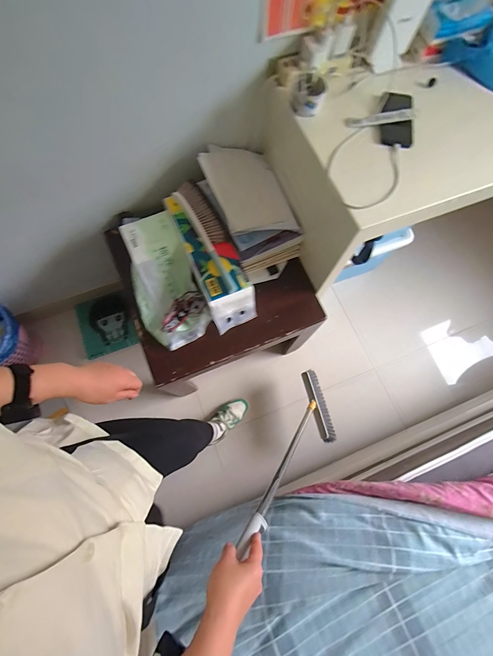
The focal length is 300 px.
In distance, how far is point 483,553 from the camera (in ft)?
2.246

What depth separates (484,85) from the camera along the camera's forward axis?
2.504 feet

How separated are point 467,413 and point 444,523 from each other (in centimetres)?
44.2

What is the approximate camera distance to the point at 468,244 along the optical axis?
1479mm

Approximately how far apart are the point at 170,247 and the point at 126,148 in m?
0.262

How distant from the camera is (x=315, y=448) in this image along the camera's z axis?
43.71 inches

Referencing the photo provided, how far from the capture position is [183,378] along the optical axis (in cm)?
86.6

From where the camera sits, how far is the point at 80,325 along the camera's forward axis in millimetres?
1248

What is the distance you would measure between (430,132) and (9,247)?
46.93 inches

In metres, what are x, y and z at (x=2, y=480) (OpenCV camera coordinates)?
(-0.164, 0.102, 0.199)

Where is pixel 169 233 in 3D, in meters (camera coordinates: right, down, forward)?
(-0.228, -0.279, 0.876)

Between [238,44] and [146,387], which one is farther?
[146,387]

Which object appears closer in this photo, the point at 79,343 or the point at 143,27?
the point at 143,27

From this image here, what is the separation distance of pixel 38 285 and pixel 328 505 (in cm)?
120.1

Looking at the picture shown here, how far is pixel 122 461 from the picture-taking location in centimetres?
45.6

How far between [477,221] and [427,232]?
204 millimetres

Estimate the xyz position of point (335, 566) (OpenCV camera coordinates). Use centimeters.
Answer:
(19.4, 52.4, 65.1)

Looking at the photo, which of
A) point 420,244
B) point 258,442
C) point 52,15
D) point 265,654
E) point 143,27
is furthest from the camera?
point 420,244

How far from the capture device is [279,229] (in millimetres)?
857

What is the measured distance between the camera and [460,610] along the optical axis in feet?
2.255

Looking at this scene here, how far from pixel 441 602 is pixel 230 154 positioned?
1.269 metres

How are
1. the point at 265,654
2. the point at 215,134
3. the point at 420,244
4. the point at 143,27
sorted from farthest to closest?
the point at 420,244 > the point at 215,134 > the point at 265,654 > the point at 143,27

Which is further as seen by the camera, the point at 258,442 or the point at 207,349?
the point at 258,442
